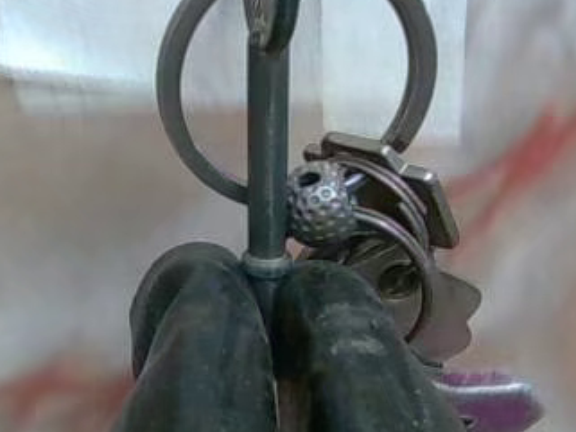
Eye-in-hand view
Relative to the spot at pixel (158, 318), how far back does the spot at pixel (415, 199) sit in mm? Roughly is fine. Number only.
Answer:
32
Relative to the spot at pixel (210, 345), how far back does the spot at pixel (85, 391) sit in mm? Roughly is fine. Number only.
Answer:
83
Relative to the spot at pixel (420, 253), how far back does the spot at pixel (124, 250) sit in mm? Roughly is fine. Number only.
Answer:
34
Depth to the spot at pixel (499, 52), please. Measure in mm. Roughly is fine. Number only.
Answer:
171
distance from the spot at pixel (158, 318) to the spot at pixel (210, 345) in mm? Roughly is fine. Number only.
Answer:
16
